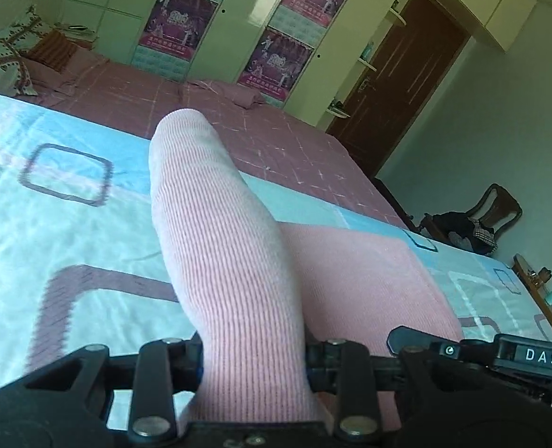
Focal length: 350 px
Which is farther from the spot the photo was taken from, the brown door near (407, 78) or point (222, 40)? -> The brown door near (407, 78) is the farther one.
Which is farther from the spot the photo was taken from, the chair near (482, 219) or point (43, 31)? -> The chair near (482, 219) is the farther one.
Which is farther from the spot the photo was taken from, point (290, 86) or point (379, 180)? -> Point (379, 180) is the farther one.
